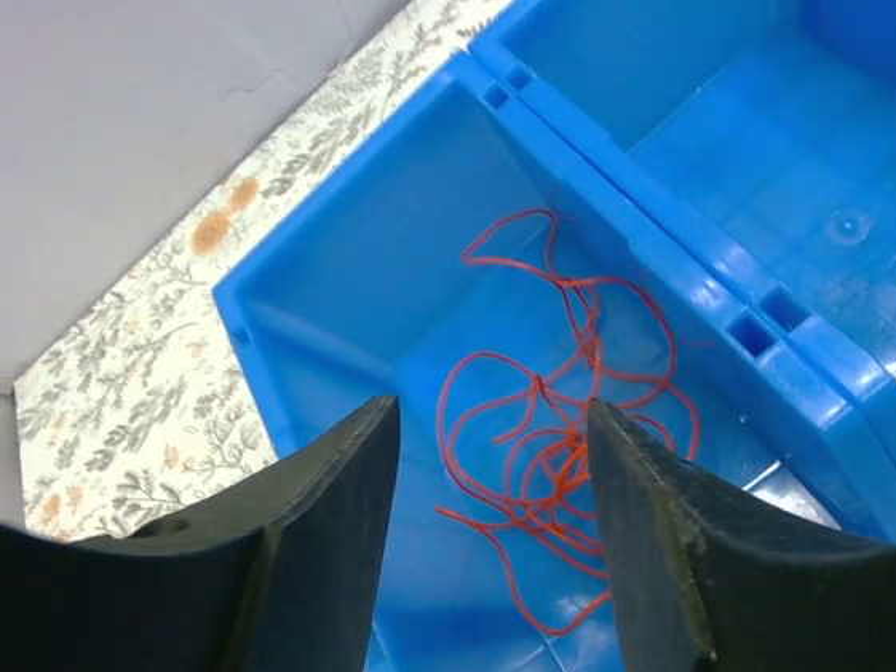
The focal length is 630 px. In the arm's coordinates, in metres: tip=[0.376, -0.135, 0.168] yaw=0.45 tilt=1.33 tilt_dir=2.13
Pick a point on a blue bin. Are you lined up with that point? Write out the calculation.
Blue bin: pixel (807, 109)
Going straight down, the gripper lands at: (640, 507)
Error right in the image ≈ 0.099 m
Error up in the image ≈ 0.178 m
Image right, in the arm's axes = (cos(yaw), sin(yaw)) = (cos(0.45), sin(0.45)) = (0.900, 0.435)
Image up, in the arm's axes = (-sin(yaw), cos(yaw)) = (-0.435, 0.900)
Move = error right * image right + error up * image up = 0.099 * (0.900, 0.435) + 0.178 * (-0.435, 0.900) = (0.012, 0.203) m
Goal = tip + move = (0.376, -0.135) + (0.012, 0.203) = (0.388, 0.068) m
Distance to move = sqrt(0.012^2 + 0.203^2) = 0.203 m
Lined up (within 0.02 m)? 0.203 >= 0.02, so no
